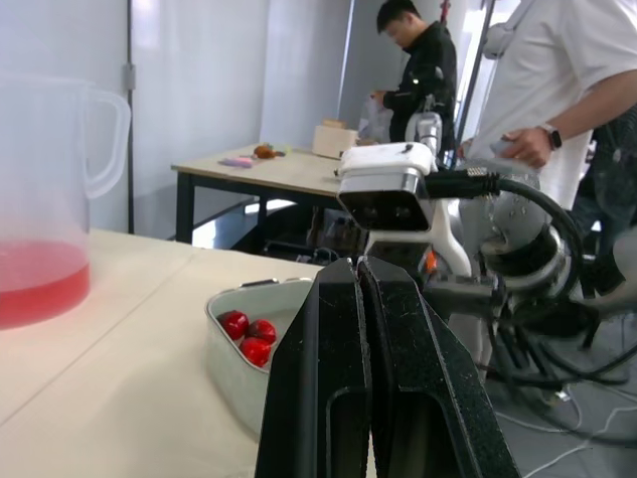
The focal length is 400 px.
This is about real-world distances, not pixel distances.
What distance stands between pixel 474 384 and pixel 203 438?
31.9 cm

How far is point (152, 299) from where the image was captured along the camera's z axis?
51.9cm

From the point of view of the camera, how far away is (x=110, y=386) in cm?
36.3

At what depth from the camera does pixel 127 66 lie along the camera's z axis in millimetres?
1147

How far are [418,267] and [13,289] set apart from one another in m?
0.434

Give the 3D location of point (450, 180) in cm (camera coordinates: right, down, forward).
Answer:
(6.3, -2.8, 18.9)

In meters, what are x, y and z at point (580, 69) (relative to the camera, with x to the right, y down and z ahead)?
(0.589, -0.381, 0.880)

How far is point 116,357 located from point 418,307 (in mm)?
417

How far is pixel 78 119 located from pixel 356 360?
1.636ft

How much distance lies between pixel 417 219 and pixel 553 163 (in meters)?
0.910

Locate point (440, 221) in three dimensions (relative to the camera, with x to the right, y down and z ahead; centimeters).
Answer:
(6.3, -0.9, 20.6)

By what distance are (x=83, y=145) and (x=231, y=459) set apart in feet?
1.253

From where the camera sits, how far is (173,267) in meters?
0.619

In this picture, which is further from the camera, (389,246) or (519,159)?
(519,159)

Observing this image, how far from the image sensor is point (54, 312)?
456 millimetres

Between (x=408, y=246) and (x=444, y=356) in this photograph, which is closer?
(x=444, y=356)

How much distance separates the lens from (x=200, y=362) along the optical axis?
1.339ft

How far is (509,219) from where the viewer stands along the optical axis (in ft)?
0.918

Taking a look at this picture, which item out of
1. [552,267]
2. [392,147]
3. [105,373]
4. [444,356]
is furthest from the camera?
[105,373]

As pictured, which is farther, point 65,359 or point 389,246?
point 65,359

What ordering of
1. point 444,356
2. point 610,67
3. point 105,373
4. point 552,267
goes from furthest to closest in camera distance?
point 610,67, point 105,373, point 552,267, point 444,356

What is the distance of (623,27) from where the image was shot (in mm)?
838

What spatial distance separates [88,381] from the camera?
0.368 m
